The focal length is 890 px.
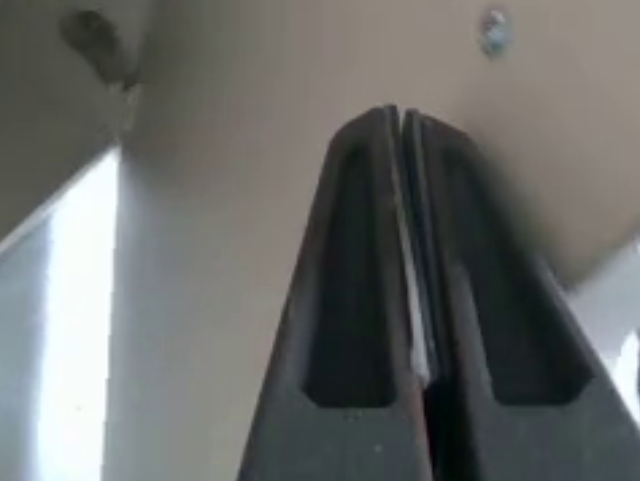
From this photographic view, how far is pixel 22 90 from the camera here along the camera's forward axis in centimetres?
73.3

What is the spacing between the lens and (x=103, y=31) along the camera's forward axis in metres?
0.634

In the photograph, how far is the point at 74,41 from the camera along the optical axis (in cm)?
65.7

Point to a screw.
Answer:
(495, 28)

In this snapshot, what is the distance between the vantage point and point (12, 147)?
0.712 m
